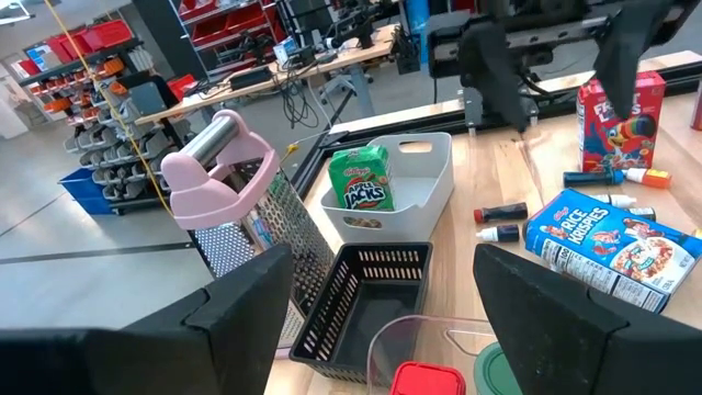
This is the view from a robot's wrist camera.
- Checking: how far is the green cereal packet near (x=360, y=179) from the spot at pixel (x=178, y=109)? Give it in centimetres.
= 226
- In terms of depth, which comes first from the camera: the green cereal packet near (x=360, y=179) or the spot at pixel (x=187, y=214)?
= spot at pixel (x=187, y=214)
- Using depth, how far is the spot at pixel (x=547, y=215) from the spot at pixel (x=148, y=267)? Give it in centimetres.
= 252
